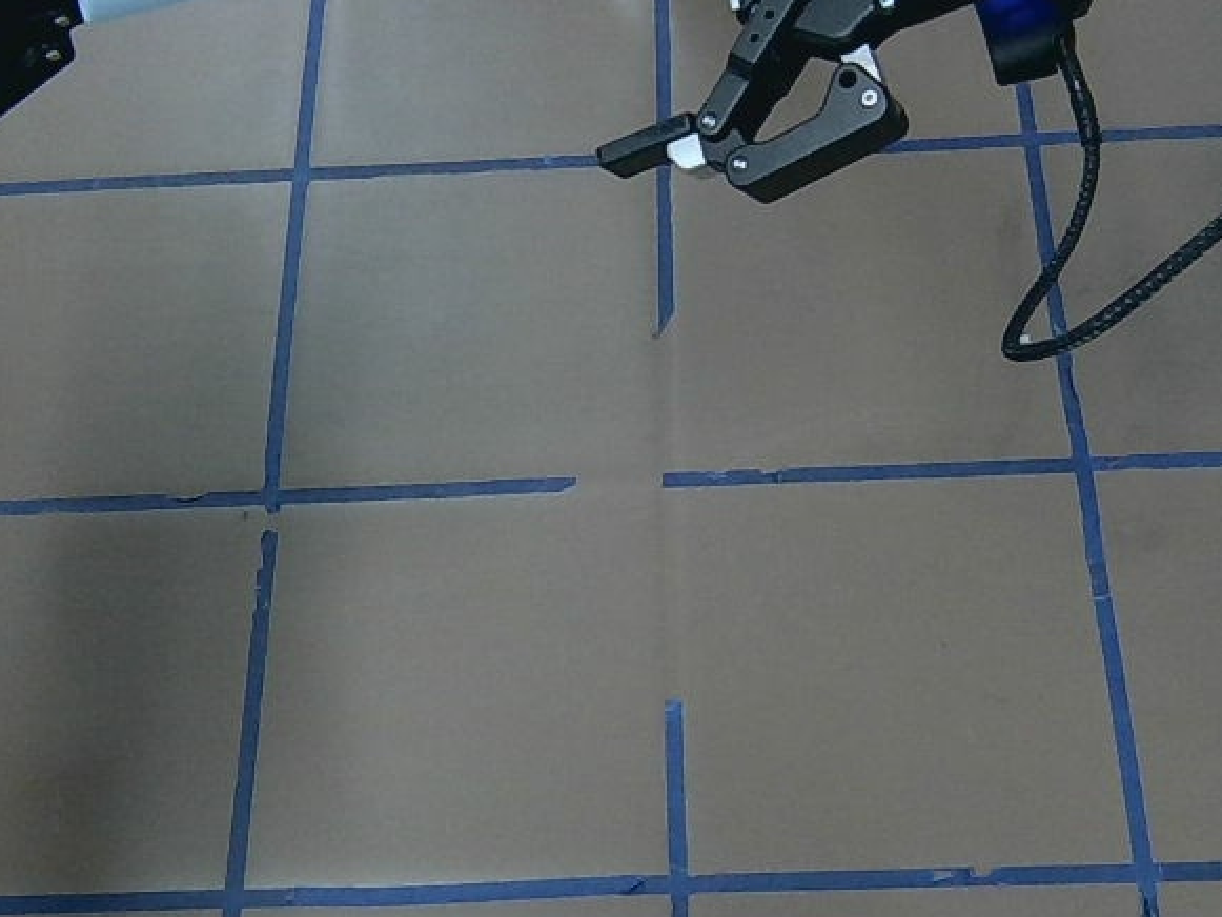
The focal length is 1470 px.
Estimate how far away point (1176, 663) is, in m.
0.83
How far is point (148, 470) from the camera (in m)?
0.91
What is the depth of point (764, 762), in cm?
80.8
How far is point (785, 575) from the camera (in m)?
0.86
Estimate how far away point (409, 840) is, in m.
0.80
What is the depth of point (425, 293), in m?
0.95
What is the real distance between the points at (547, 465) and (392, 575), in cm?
11.5
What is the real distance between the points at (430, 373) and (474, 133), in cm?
18.5
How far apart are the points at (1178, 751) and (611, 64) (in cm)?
58.2
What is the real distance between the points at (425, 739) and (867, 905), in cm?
25.9
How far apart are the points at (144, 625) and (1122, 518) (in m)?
0.58
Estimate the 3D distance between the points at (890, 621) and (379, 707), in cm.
29.5
